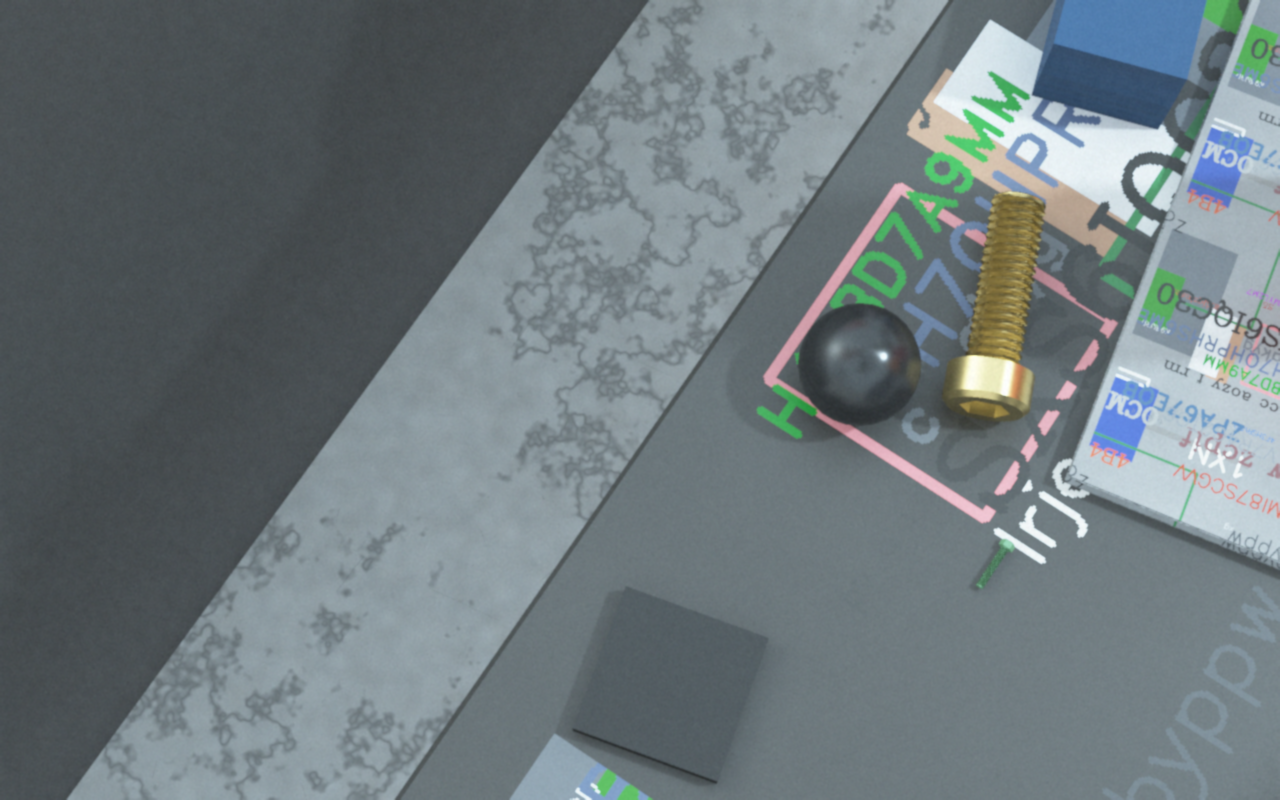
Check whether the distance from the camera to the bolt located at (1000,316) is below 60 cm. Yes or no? No.
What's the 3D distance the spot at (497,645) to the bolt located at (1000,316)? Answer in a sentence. Measured point to point, the spot at (497,645) and the bolt located at (1000,316) are 83.1 cm apart.
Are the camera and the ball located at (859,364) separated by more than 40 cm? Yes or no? Yes.
